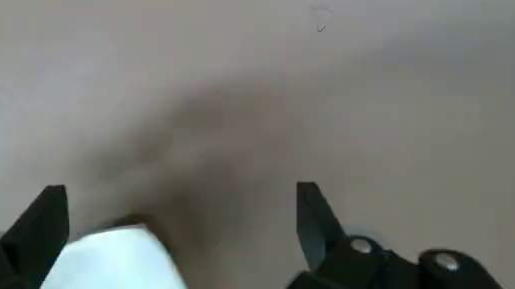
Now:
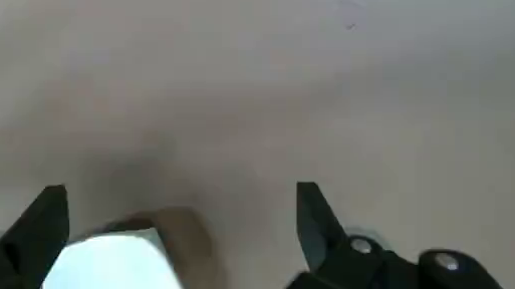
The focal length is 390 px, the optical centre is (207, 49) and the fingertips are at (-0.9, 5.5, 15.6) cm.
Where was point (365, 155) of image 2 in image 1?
[353, 150]
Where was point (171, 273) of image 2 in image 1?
[170, 268]
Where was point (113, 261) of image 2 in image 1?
[113, 255]
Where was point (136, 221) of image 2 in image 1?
[133, 216]
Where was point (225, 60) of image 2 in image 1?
[212, 63]
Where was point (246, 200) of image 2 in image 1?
[241, 197]
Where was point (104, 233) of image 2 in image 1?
[103, 229]
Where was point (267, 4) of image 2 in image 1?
[246, 9]
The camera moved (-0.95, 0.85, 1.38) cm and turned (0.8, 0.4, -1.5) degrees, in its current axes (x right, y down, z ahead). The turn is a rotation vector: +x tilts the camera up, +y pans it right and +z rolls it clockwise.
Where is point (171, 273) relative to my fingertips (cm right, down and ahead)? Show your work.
Match in image 1: (170, 268)
Lens distortion: small
Without the rotation = (170, 268) rotated by (-0.8, -0.4, 1.5) degrees = (161, 274)
Shift in x = 161 - 171 = -10 px
Pixels from centre = 161 - 207 = -46 px
Depth = (focal length * move right - pixels from centre * move ahead) / shift = (390 * (-0.95) - (-46) * 1.38) / (-10) = (-370.5 - (-63.48)) / (-10) = -307.02 / (-10) = 30.7 cm
Right of the camera = (x - centre x) * depth / focal length = (171 - 207) * 30.7 / 390 = -2.8 cm
Down from the camera = (y - centre y) * depth / focal length = (273 - 49) * 30.7 / 390 = 17.6 cm
From the fingertips = (right, down, depth) - fingertips = (-2.8, 17.6, 30.7) - (-0.9, 5.5, 15.6) = (-1.9, 12.1, 15.1) cm
Would the fingertips close on that exact spot? no
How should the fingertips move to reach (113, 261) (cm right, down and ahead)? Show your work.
Match in image 1: (113, 255)
Lens distortion: small
Without the rotation = (113, 255) rotated by (-0.8, -0.4, 1.5) degrees = (104, 260)
Shift in x = 104 - 113 = -9 px, too small to triangulate
Estimated depth ≈ 30.6 cm
Right of the camera ≈ -7.4 cm
Down from the camera ≈ 16.8 cm
From the fingertips = (right, down, depth) - fingertips = (-7.4, 16.8, 30.6) - (-0.9, 5.5, 15.6) = (-6.5, 11.3, 15.0) cm
Would the fingertips close on that exact spot? no
